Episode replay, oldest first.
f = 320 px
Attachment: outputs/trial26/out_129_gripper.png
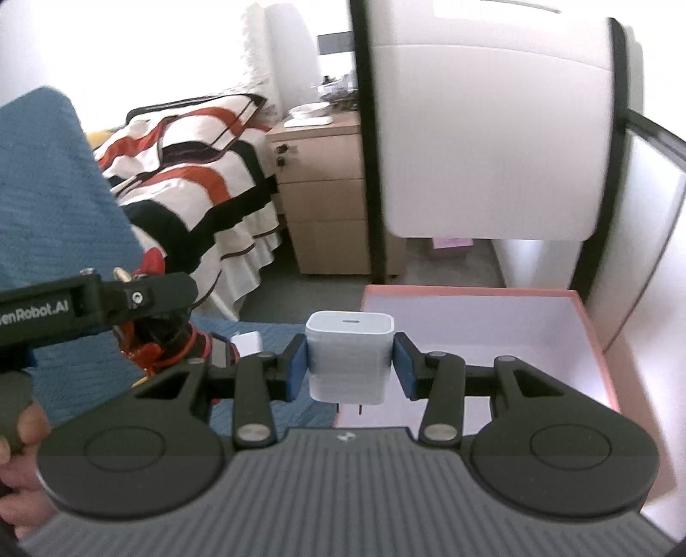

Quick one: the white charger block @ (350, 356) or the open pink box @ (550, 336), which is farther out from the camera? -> open pink box
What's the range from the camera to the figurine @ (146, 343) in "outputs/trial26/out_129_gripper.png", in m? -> 0.152
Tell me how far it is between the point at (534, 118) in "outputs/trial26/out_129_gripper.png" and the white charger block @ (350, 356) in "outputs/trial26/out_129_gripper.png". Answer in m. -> 0.345
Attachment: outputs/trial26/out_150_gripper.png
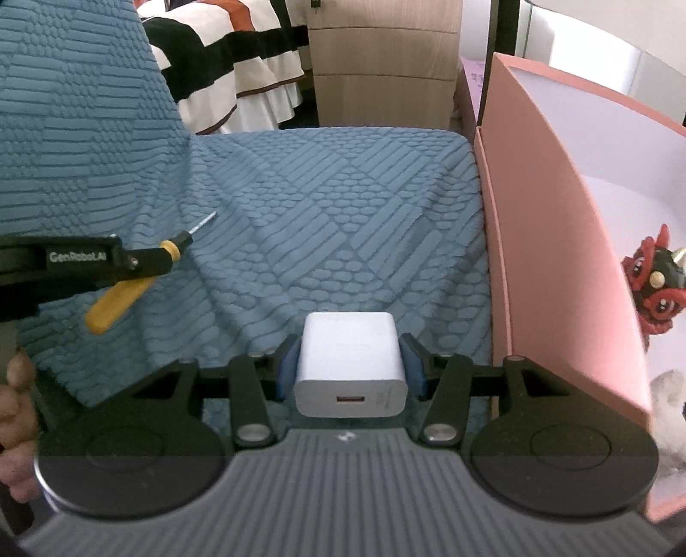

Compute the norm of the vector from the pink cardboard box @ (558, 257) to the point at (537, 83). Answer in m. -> 0.232
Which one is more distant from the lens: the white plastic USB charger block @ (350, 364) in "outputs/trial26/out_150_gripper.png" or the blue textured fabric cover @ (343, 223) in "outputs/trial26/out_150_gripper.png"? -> blue textured fabric cover
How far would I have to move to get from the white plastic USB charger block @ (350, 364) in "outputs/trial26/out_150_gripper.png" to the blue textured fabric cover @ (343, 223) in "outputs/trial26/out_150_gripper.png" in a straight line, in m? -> 0.164
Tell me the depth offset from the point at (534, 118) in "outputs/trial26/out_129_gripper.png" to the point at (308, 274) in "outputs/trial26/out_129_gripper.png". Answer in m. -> 0.950
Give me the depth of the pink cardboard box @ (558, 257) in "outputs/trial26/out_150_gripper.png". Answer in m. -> 0.119
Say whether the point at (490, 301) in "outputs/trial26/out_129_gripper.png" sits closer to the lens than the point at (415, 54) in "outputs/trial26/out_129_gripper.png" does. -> no
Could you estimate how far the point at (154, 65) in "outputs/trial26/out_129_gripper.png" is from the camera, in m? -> 0.988
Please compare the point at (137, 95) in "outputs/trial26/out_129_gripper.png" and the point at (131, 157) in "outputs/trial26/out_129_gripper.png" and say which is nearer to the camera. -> point at (131, 157) in "outputs/trial26/out_129_gripper.png"
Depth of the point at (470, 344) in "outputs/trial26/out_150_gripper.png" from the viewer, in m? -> 0.190
